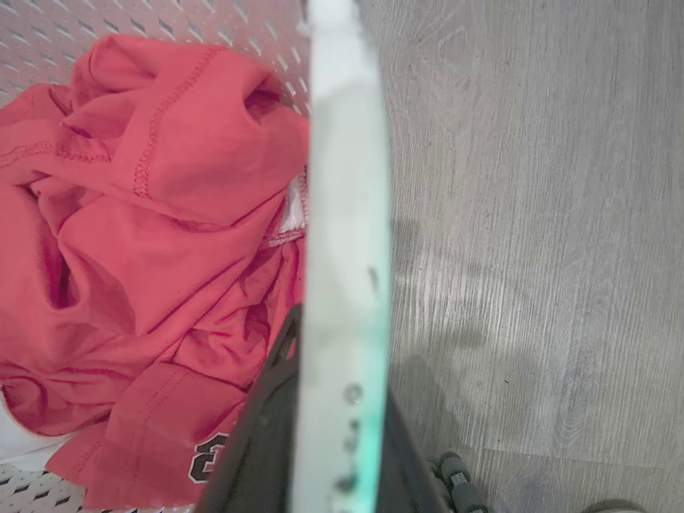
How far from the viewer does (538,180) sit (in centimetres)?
35.1

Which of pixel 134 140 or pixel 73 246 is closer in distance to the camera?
pixel 134 140

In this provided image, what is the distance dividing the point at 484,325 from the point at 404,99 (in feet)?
0.776

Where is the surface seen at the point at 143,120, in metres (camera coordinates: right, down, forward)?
(-0.067, -0.046, 0.113)

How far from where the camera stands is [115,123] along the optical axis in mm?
134

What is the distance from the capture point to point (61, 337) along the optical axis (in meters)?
0.136

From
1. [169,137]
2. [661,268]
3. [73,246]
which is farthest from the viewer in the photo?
[661,268]

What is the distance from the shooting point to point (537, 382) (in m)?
0.347

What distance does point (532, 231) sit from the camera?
35.0 cm

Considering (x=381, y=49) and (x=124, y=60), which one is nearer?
(x=124, y=60)

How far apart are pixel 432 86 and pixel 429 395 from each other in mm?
305

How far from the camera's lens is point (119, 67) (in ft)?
0.429

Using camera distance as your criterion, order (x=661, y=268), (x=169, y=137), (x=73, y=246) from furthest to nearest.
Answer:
1. (x=661, y=268)
2. (x=73, y=246)
3. (x=169, y=137)

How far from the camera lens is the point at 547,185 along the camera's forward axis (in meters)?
0.350

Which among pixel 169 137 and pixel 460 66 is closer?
pixel 169 137

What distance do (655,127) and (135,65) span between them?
44.2 cm

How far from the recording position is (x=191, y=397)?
146 mm

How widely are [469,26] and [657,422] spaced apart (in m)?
0.425

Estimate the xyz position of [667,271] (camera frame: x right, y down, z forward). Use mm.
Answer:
(308, 14, 344)

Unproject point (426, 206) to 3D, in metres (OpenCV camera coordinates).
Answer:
(0.082, -0.050, 0.353)

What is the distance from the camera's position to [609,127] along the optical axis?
349 mm

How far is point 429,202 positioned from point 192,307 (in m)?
0.267

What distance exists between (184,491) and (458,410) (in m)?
0.281
